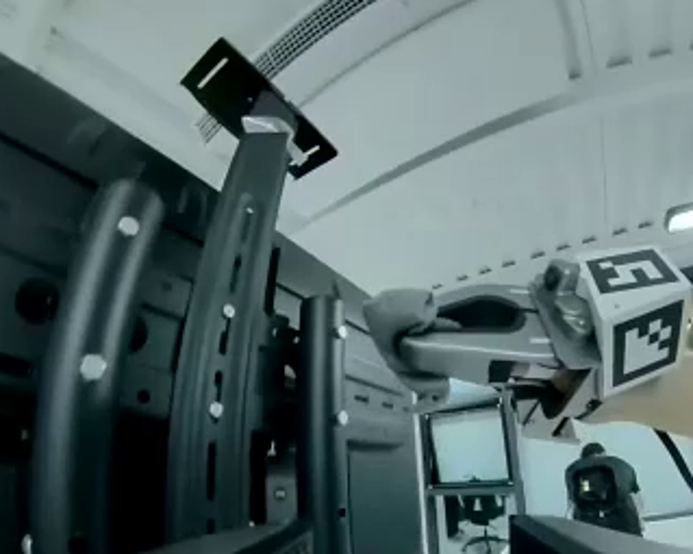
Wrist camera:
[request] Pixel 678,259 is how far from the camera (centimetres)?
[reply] 206.4 centimetres from the camera.
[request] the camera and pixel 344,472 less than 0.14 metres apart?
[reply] No
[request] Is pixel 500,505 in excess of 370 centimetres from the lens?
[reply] No
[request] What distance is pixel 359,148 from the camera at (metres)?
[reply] Its depth is about 1.526 metres.
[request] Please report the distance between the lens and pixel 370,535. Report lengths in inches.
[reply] Maybe 17.2 inches.
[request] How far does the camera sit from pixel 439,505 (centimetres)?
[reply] 281.7 centimetres, roughly.
